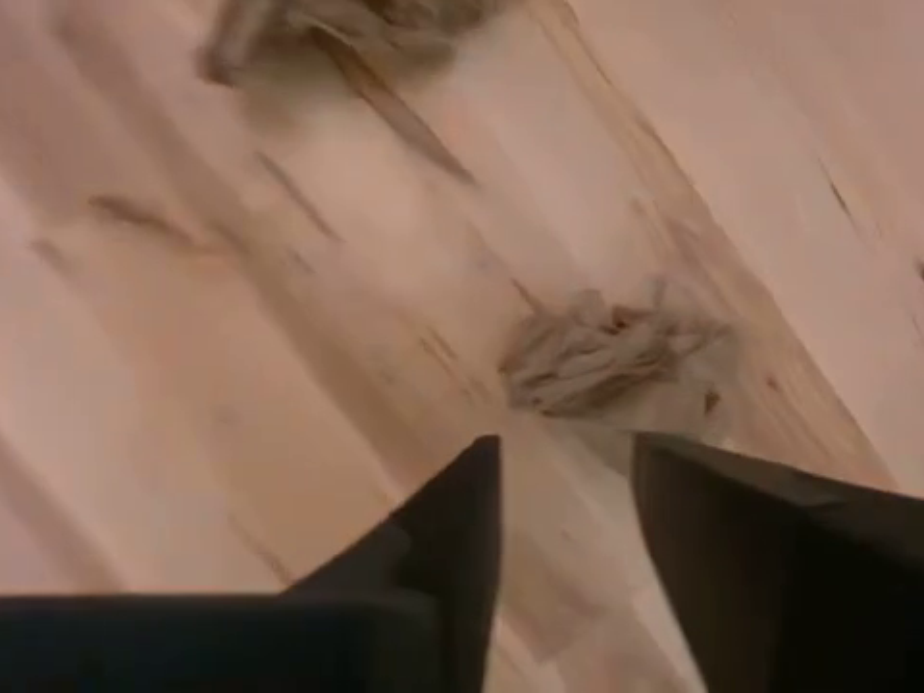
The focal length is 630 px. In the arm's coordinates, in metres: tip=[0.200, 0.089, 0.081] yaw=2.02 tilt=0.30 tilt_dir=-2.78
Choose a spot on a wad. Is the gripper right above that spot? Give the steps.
Wad: at (605, 351)
Going straight down, the gripper lands at: (533, 390)
Offset right in the picture ≈ 0.024 m
Offset up in the picture ≈ 0.012 m
Picture right, in the arm's axes = (cos(yaw), sin(yaw)) = (cos(2.02), sin(2.02)) = (-0.434, 0.901)
Picture up, in the arm's axes = (-sin(yaw), cos(yaw)) = (-0.901, -0.434)
Move = offset right × picture right + offset up × picture up = 0.024 × (-0.434, 0.901) + 0.012 × (-0.901, -0.434) = (-0.021, 0.016) m
Target = tip + move = (0.200, 0.089) + (-0.021, 0.016) = (0.179, 0.105) m
Distance to move = √((-0.021)² + 0.016²) = 0.026 m
Lined up (within 0.02 m)? 0.026 ≥ 0.02, so no
